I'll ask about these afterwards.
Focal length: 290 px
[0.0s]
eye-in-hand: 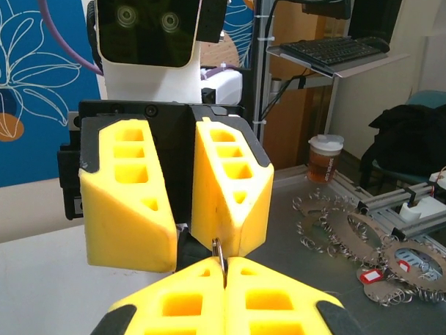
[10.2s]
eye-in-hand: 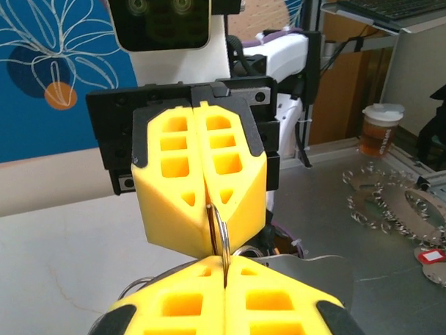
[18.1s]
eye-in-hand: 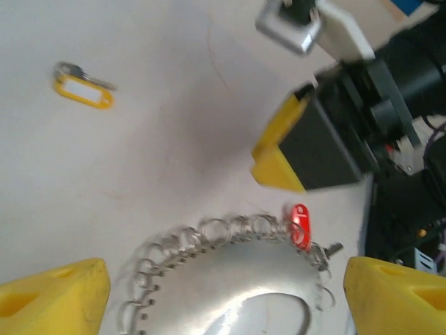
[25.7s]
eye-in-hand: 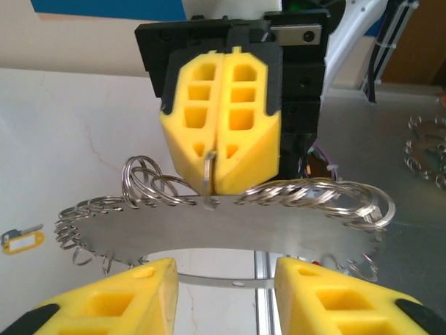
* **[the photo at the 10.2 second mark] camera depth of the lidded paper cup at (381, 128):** 76.0 centimetres
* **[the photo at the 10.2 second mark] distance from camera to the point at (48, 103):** 60.3 centimetres
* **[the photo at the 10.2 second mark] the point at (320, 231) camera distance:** 59.7 centimetres
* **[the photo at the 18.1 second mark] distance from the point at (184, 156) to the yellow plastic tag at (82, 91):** 10.6 centimetres
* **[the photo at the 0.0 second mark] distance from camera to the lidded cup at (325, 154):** 82.3 centimetres
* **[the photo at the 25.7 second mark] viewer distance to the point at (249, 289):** 36.8 centimetres
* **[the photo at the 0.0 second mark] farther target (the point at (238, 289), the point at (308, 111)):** The point at (308, 111)
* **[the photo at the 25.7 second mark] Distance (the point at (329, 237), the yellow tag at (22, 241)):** 42.7 centimetres
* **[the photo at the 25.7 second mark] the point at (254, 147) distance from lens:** 10.9 centimetres
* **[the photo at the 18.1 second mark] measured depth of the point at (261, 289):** 24.2 centimetres
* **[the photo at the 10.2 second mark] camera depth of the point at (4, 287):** 52.6 centimetres
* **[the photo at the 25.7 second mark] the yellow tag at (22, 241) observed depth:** 39.4 centimetres
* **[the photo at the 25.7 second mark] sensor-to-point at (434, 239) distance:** 43.3 centimetres
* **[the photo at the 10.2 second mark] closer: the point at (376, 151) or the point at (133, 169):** The point at (133, 169)
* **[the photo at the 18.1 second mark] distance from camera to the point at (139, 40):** 32.4 centimetres
